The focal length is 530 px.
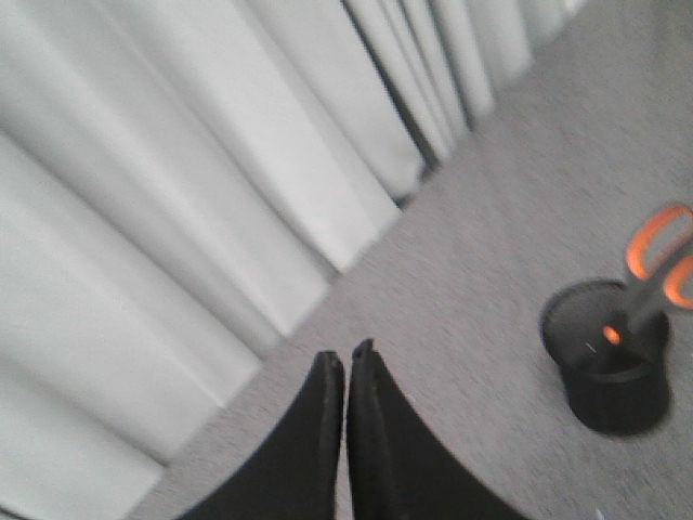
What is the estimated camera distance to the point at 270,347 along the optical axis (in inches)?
26.43

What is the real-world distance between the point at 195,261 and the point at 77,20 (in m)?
0.255

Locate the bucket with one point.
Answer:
(612, 369)

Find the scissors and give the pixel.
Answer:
(659, 255)

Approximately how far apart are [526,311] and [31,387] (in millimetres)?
487

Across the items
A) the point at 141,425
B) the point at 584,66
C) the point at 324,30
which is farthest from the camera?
the point at 584,66

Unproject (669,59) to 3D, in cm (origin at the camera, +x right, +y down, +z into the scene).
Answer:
(44.9, -25.0, 75.1)

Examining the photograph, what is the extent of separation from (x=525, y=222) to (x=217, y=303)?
1.248 feet

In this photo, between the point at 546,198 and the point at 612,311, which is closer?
the point at 612,311

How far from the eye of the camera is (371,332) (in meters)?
0.622

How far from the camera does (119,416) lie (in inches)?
22.62

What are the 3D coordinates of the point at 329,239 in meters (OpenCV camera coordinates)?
(-0.023, 0.002, 0.690)

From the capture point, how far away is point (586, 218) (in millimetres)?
617

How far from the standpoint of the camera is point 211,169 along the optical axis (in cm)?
55.8

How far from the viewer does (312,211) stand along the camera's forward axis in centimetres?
65.9

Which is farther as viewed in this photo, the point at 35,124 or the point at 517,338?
the point at 517,338

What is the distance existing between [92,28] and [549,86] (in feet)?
2.092

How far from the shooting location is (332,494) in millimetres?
66

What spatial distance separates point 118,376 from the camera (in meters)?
0.557
